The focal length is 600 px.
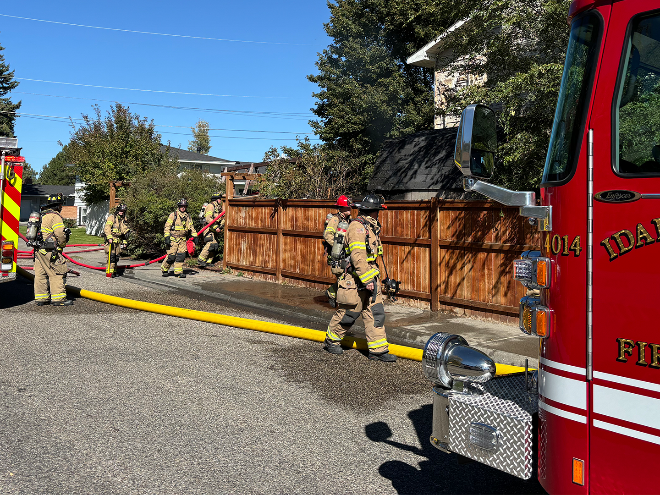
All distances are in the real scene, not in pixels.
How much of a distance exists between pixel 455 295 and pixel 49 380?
5.61 metres

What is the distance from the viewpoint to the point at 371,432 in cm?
454

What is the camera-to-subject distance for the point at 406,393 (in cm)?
554

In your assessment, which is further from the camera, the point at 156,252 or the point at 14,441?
the point at 156,252

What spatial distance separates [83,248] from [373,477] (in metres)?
20.5

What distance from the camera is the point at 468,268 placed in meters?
8.74

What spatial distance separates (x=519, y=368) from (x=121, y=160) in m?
25.9

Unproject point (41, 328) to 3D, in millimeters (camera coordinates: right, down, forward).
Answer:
(-3928, 1101, 8162)

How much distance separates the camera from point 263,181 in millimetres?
16608

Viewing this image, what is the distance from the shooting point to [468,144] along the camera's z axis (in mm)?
2563

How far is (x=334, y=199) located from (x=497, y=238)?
5236mm

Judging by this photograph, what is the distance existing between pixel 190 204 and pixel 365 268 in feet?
41.0

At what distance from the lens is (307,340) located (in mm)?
7672

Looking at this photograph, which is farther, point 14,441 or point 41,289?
point 41,289

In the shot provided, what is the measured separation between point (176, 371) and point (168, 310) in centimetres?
320

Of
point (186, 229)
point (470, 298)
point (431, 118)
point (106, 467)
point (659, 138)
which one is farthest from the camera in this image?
point (431, 118)

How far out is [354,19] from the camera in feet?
78.3

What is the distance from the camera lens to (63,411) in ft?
15.9

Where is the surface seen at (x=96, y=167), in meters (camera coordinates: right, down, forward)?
(-11.52, -3.93, 29.59)

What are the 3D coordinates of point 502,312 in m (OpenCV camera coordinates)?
(2.39, 0.90, 8.31)

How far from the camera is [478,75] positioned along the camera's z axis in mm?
9533

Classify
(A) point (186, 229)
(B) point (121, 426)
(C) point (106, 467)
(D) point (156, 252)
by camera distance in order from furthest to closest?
(D) point (156, 252) → (A) point (186, 229) → (B) point (121, 426) → (C) point (106, 467)
